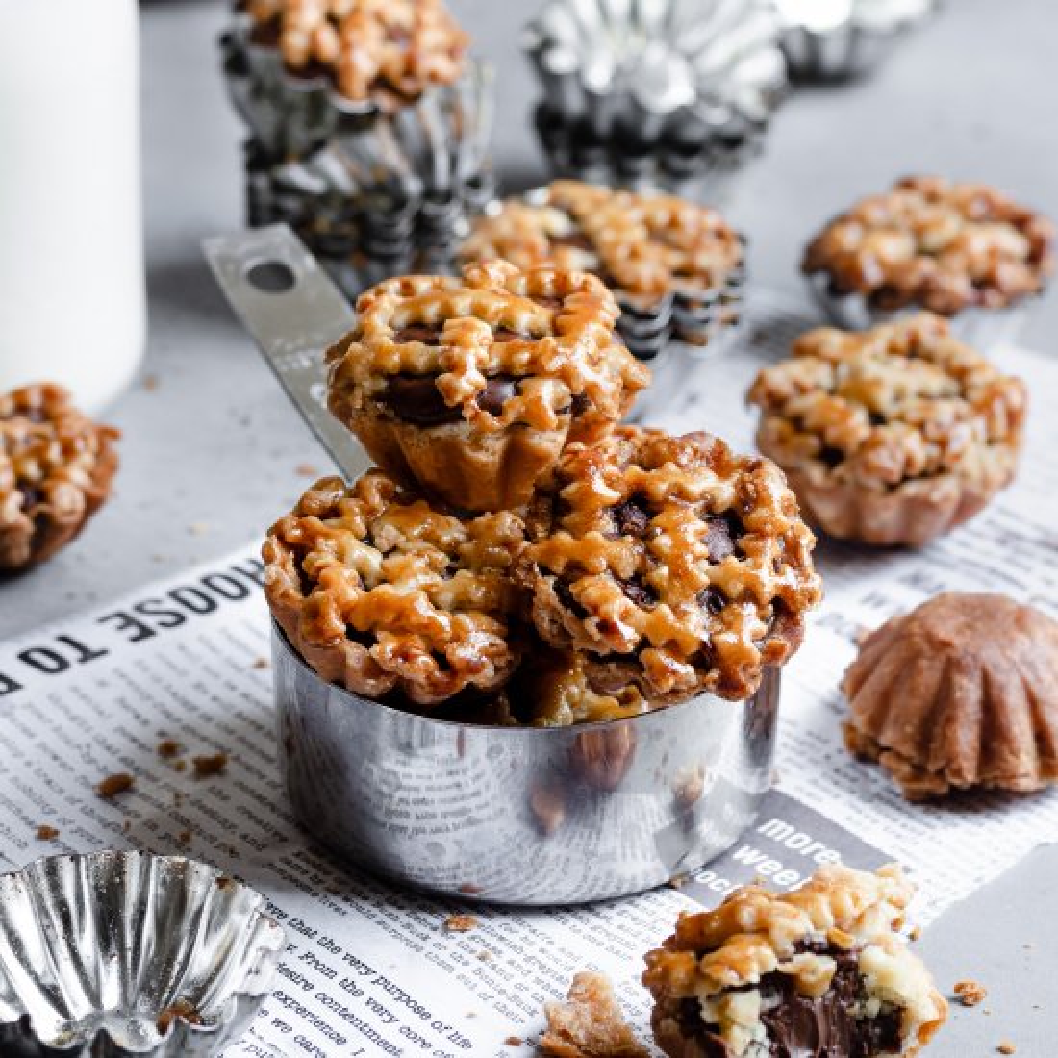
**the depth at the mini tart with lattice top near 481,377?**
around 47.3 cm

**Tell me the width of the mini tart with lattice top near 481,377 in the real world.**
around 4.8 cm

